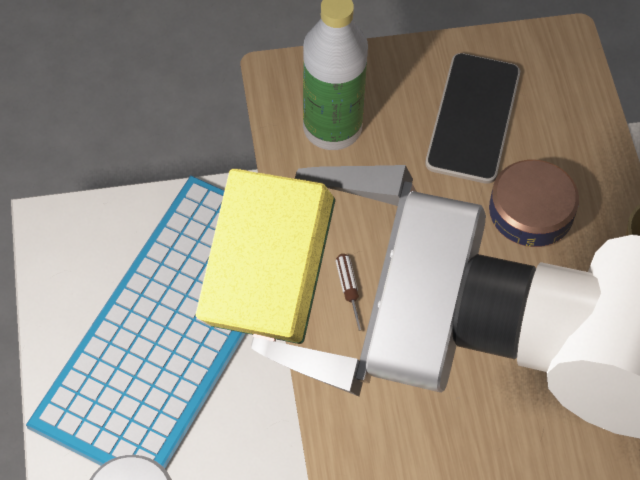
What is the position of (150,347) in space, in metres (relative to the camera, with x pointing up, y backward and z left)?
(-0.100, -1.308, 0.157)

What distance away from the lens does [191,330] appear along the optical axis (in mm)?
1317

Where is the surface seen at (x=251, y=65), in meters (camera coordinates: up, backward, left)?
(0.185, -1.493, 0.073)

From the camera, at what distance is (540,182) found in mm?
1383

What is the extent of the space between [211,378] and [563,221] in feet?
1.22

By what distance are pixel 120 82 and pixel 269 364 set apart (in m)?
1.14

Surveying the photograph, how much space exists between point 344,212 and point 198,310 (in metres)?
0.48

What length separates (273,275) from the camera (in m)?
0.93

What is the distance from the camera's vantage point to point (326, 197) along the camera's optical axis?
945 millimetres

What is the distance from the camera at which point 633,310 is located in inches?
33.64

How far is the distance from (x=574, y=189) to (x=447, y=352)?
522 mm

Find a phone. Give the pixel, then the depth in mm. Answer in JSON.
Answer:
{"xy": [473, 118], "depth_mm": 1453}

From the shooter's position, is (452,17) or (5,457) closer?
(5,457)

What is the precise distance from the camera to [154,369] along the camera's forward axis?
129.7cm

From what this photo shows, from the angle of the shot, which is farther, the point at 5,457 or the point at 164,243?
the point at 5,457

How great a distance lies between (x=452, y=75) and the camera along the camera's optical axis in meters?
1.48

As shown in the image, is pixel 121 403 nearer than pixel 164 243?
Yes

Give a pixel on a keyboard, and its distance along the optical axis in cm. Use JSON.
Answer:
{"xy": [145, 347], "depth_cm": 130.8}

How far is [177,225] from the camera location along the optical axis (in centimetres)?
137.4
